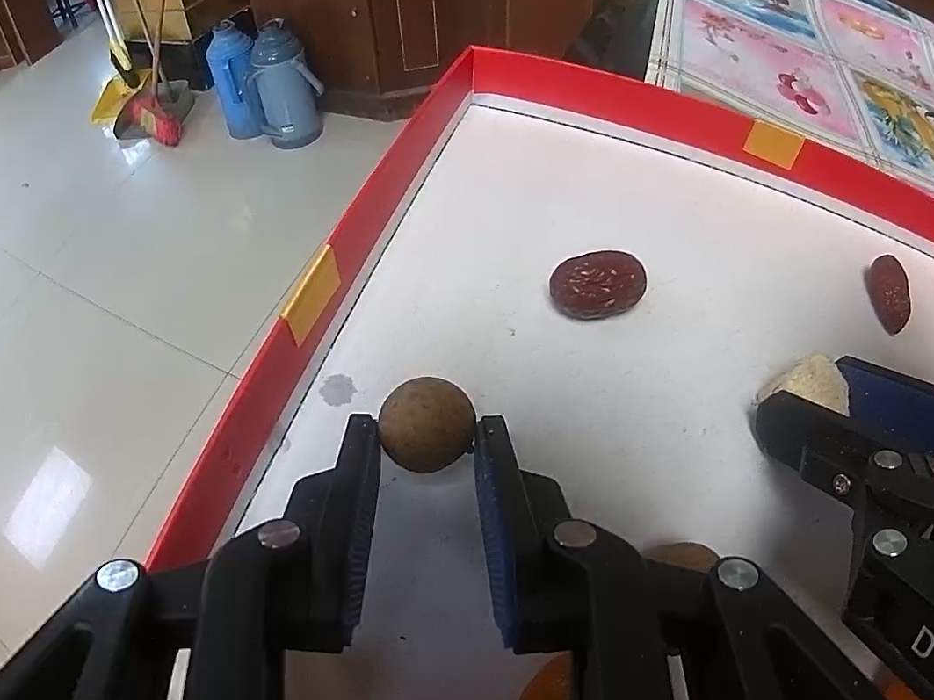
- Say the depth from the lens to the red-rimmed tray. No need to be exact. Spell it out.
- Nineteen centimetres
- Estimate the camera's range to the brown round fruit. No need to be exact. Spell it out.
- Eleven centimetres
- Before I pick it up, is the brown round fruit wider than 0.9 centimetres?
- Yes
